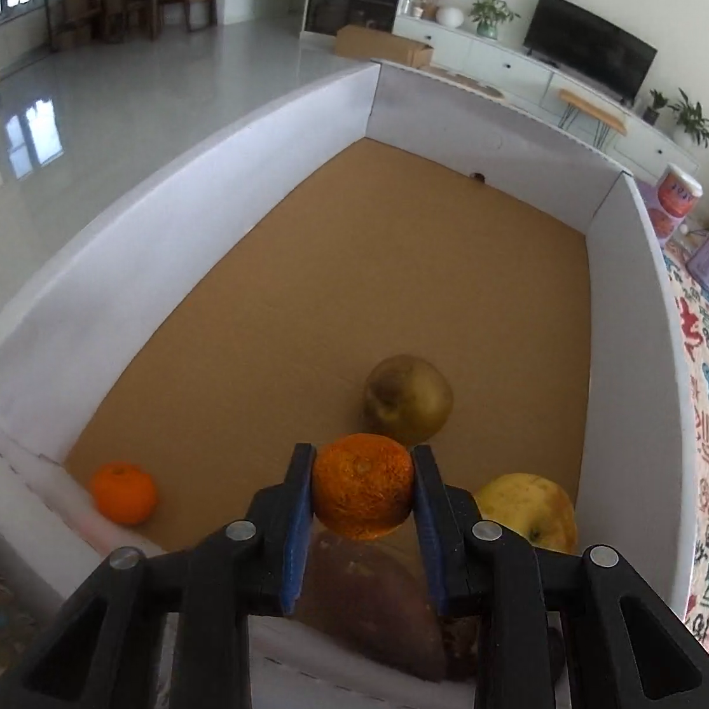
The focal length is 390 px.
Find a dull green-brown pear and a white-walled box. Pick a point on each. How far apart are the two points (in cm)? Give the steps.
Dull green-brown pear: at (407, 402), depth: about 18.2 cm
White-walled box: at (161, 188), depth: about 16.5 cm
Gap across the image: about 16.0 cm
Depth gap = 18.2 - 16.5 = 1.7 cm
Total distance = sqrt(gap across the image^2 + depth gap^2) = sqrt(16.0^2 + 1.7^2) = 16.1 cm
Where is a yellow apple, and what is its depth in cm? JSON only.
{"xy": [526, 510], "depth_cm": 15.2}
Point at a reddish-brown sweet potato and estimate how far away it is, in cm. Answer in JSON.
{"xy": [378, 608], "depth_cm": 13.5}
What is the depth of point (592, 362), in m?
0.274
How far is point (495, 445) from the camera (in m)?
0.224
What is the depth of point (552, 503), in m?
0.154
